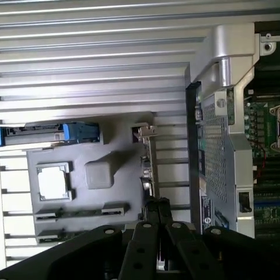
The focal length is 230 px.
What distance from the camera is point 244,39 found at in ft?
0.698

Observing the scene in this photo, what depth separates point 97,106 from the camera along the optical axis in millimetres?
386

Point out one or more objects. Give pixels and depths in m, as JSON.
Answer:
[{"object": "upright green card", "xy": [145, 157], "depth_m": 0.332}, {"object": "ram", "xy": [51, 218], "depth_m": 0.361}, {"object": "holder", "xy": [100, 174], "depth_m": 0.241}]

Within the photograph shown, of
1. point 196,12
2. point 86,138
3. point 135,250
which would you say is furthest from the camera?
point 196,12

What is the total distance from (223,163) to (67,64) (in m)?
0.295

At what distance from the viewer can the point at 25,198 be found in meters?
0.391

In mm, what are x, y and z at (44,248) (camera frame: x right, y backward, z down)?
(-166, -391, 187)

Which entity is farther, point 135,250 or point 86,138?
point 86,138

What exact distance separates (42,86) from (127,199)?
238mm

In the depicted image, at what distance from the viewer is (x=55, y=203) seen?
38.0 centimetres

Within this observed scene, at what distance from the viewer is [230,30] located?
0.701 feet

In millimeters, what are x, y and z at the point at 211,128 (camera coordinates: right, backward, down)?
(89, -287, -14)

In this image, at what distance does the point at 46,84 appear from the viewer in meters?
0.389

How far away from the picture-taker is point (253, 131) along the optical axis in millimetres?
362

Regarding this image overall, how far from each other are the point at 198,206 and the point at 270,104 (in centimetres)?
19.7

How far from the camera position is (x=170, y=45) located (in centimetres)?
37.9

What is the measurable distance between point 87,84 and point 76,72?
0.092 feet
